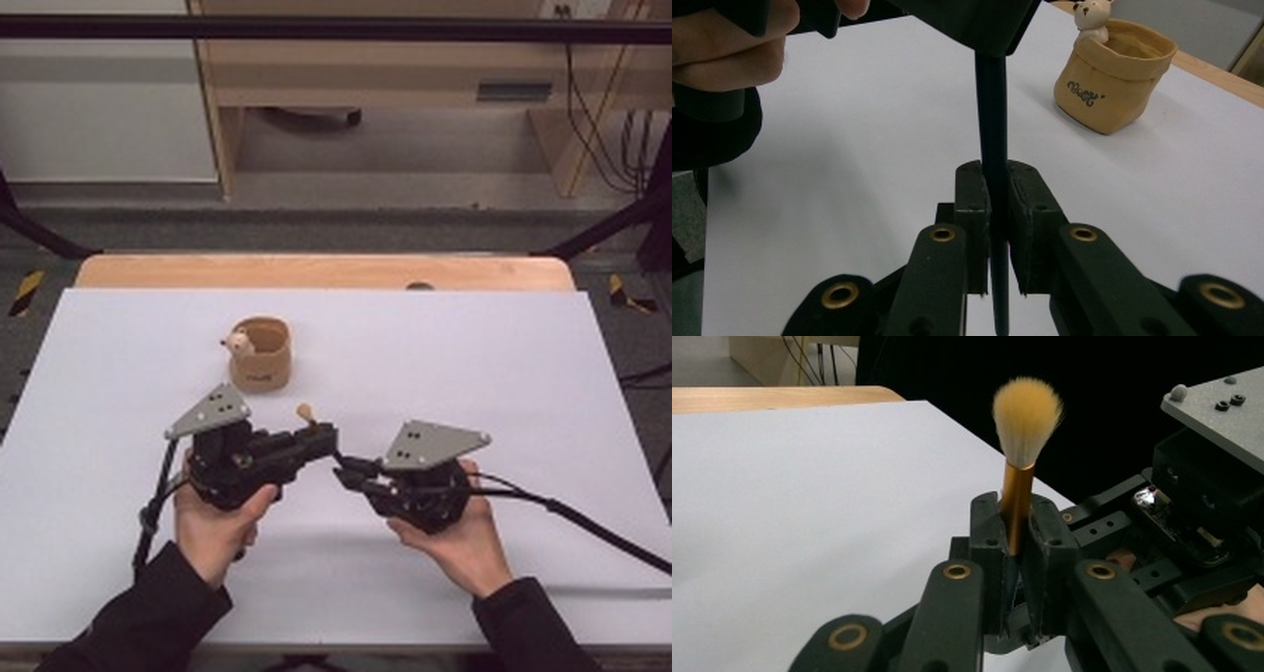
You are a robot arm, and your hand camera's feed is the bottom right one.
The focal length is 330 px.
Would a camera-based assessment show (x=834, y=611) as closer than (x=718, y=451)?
Yes

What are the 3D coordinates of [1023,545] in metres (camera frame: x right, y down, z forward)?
(0.017, 0.012, 0.096)

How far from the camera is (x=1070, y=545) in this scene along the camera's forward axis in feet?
0.256

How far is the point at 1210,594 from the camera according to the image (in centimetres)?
13.1

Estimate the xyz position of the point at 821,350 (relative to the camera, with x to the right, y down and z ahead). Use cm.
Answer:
(-74.2, -78.2, 165.6)

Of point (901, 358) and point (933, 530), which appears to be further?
point (901, 358)

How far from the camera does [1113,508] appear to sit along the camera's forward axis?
0.165 metres

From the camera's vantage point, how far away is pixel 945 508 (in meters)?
0.367

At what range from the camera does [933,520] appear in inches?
13.49

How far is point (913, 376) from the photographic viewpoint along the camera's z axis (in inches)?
56.84

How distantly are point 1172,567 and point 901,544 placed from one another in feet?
0.718

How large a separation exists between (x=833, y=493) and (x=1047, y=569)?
0.284 meters

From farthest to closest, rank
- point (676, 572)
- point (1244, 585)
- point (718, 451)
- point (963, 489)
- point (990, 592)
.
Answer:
point (963, 489)
point (718, 451)
point (676, 572)
point (1244, 585)
point (990, 592)

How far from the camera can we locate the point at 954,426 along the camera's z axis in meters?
0.566

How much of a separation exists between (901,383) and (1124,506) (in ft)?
4.821

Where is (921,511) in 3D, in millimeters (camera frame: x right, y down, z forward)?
(-49, 8, 346)

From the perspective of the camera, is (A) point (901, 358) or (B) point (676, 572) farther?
(A) point (901, 358)

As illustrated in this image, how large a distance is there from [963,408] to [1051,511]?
127.7 centimetres

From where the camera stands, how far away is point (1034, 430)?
0.075 meters

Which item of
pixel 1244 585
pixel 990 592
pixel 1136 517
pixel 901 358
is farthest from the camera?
pixel 901 358

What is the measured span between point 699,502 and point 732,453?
0.246ft

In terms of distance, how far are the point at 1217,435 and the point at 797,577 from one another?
25.5cm

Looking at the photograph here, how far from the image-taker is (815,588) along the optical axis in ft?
0.766
